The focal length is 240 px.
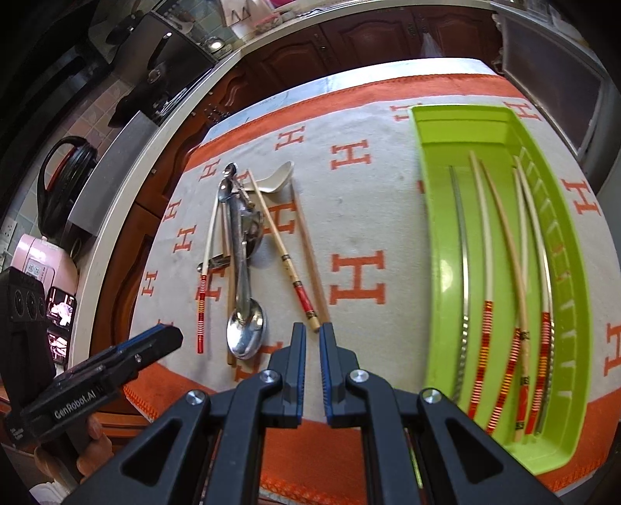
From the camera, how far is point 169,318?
277 millimetres

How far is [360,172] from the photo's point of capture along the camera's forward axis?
0.230 m

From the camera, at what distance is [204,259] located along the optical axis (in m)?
0.264

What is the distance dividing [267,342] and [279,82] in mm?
1087

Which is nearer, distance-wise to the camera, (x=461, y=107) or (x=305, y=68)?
(x=461, y=107)

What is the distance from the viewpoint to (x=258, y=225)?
0.247 m

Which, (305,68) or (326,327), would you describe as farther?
(305,68)

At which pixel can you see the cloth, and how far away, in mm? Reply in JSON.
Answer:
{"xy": [361, 218], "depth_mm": 209}

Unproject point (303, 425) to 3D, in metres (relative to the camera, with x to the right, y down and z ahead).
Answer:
(-0.006, 0.125, 0.160)

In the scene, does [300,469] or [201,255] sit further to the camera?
[201,255]

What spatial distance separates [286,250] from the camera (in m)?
0.232

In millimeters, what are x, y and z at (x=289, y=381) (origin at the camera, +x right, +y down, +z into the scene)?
(-8, 40, 78)

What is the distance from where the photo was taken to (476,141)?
0.179 metres

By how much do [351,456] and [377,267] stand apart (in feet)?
0.497

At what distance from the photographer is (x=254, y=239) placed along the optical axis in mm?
246

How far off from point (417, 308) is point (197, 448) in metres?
0.159

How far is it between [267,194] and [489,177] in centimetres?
24.6

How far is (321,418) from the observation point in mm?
157
